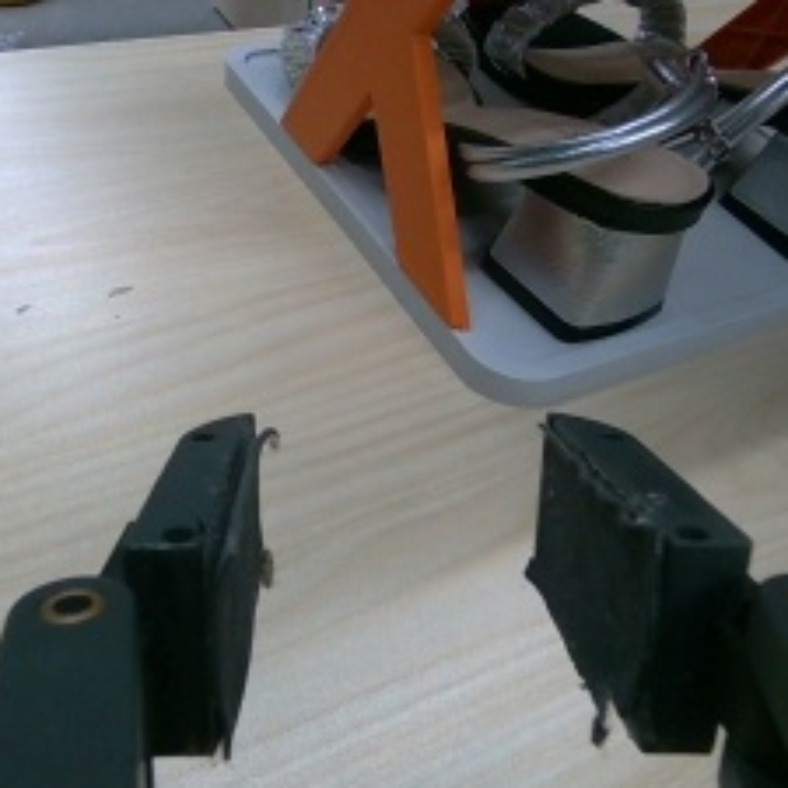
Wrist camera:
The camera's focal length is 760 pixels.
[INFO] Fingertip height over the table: 3.6 in.
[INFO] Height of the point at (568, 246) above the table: 1.5 in.
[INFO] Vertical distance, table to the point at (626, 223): 2.2 in.
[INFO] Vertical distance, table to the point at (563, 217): 1.8 in.
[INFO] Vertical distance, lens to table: 7.0 in.
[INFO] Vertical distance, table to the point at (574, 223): 1.9 in.
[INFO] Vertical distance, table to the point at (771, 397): 0.0 in.
